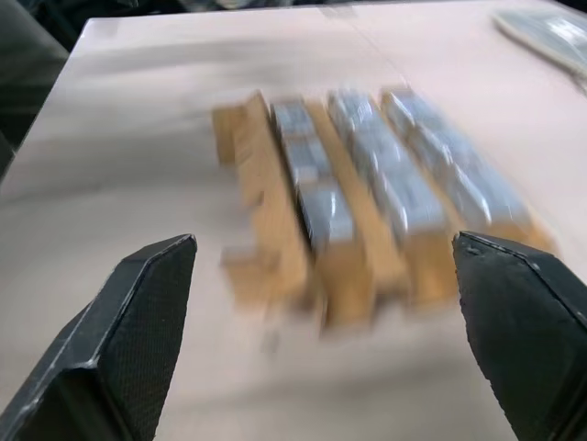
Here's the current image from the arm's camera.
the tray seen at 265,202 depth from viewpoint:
210 millimeters
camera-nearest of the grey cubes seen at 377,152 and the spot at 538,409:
The spot at 538,409
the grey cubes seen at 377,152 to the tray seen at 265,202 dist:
78 millimeters
